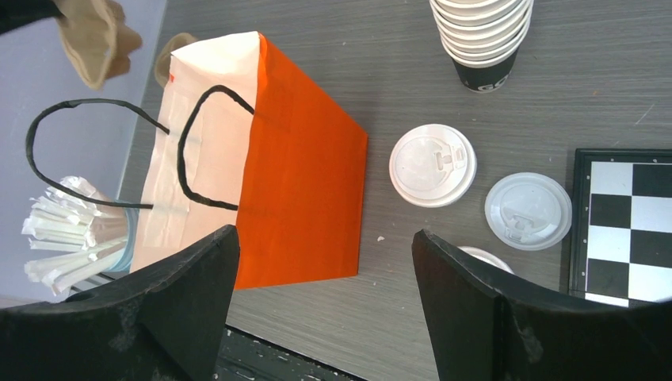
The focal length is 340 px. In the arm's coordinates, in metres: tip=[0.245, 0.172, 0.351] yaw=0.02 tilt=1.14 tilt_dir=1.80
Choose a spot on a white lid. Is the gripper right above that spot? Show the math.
White lid: pixel (433, 158)
Where the gripper would land: (436, 259)
Gap right in the image ≈ 0.020 m
Gap up in the image ≈ 0.100 m
Image right, in the arm's axes = (cos(yaw), sin(yaw)) = (cos(0.02), sin(0.02)) = (1.000, 0.020)
Image up, in the arm's axes = (-sin(yaw), cos(yaw)) = (-0.020, 1.000)
Move = gap right × image right + gap up × image up = 0.020 × (1.000, 0.020) + 0.100 × (-0.020, 1.000) = (0.018, 0.100) m
Goal = tip + move = (0.245, 0.172) + (0.018, 0.100) = (0.263, 0.272) m
Distance to move = √(0.018² + 0.100²) = 0.102 m
Lined up (within 0.02 m)? 0.102 ≥ 0.02, so no
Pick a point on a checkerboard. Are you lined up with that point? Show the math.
Checkerboard: pixel (621, 242)
Where the gripper would land: (436, 259)
Gap right in the image ≈ 0.193 m
Gap up in the image ≈ 0.013 m
Image right, in the arm's axes = (cos(yaw), sin(yaw)) = (cos(0.02), sin(0.02)) = (1.000, 0.020)
Image up, in the arm's axes = (-sin(yaw), cos(yaw)) = (-0.020, 1.000)
Move = gap right × image right + gap up × image up = 0.193 × (1.000, 0.020) + 0.013 × (-0.020, 1.000) = (0.193, 0.017) m
Goal = tip + move = (0.245, 0.172) + (0.193, 0.017) = (0.438, 0.189) m
Distance to move = √(0.193² + 0.017²) = 0.194 m
Lined up (within 0.02 m)? 0.194 ≥ 0.02, so no
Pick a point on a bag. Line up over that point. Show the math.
Bag: pixel (260, 155)
Where the gripper would land: (436, 259)
Gap right in the image ≈ -0.097 m
Gap up in the image ≈ 0.077 m
Image right, in the arm's axes = (cos(yaw), sin(yaw)) = (cos(0.02), sin(0.02)) = (1.000, 0.020)
Image up, in the arm's axes = (-sin(yaw), cos(yaw)) = (-0.020, 1.000)
Move = gap right × image right + gap up × image up = -0.097 × (1.000, 0.020) + 0.077 × (-0.020, 1.000) = (-0.099, 0.075) m
Goal = tip + move = (0.245, 0.172) + (-0.099, 0.075) = (0.146, 0.247) m
Distance to move = √((-0.099)² + 0.075²) = 0.124 m
Lined up before the move (within 0.02 m)? 0.124 ≥ 0.02, so no
